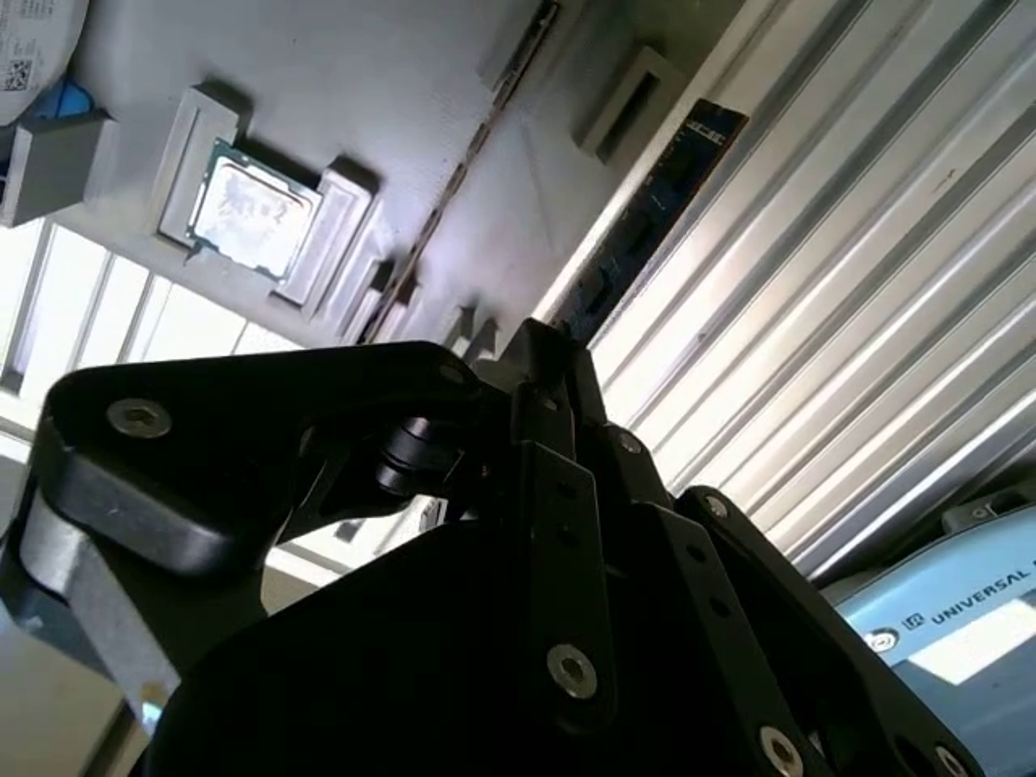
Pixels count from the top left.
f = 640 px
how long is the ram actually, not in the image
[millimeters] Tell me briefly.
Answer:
Along its longest axis, the ram measures 59 mm.
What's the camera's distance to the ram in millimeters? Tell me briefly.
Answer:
The z-distance from the camera to the ram is 141 mm.
